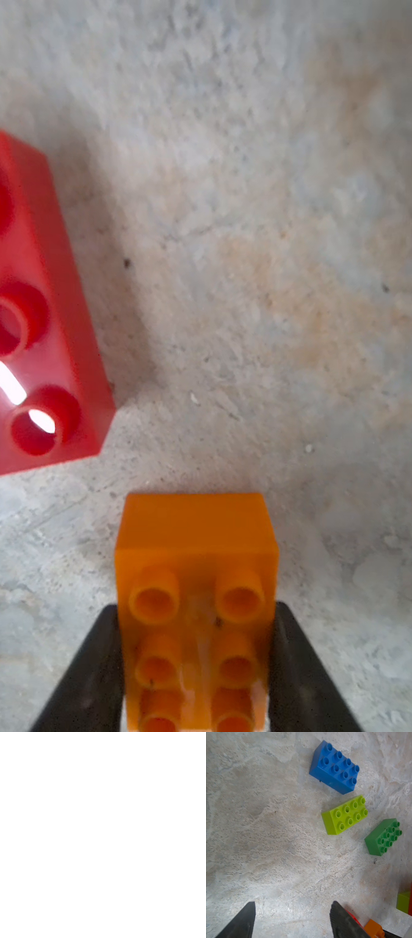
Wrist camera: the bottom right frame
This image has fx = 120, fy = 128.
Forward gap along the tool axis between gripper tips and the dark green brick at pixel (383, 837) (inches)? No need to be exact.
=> 4 inches.
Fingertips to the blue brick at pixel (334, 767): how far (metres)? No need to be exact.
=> 0.15 metres.
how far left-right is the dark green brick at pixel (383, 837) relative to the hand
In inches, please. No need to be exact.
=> Right: 6 inches.
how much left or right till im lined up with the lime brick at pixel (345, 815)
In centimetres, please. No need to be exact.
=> Right: 7 centimetres.
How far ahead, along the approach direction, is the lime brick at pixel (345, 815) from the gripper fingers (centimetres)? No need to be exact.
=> 9 centimetres.
